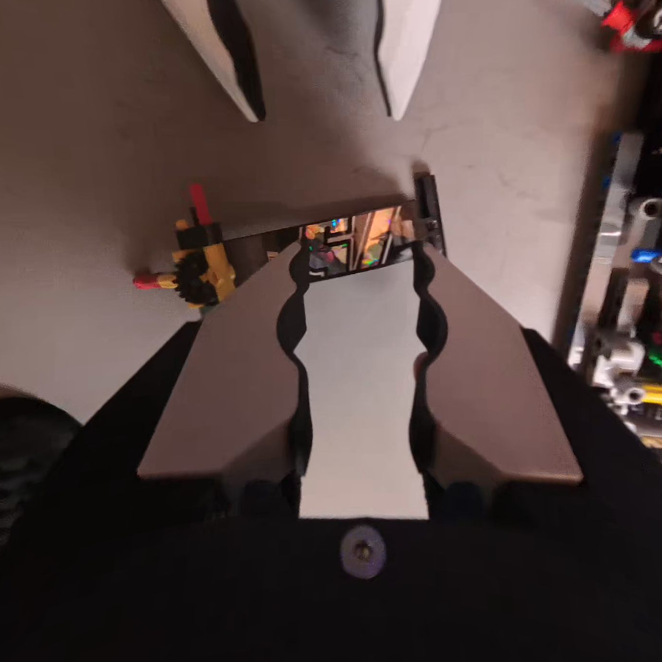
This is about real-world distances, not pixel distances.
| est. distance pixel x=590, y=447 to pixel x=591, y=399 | 0.011 m. |
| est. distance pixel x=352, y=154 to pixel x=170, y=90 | 0.080 m. |
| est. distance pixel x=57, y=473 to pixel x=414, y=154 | 0.146 m. |
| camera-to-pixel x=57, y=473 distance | 0.070 m. |
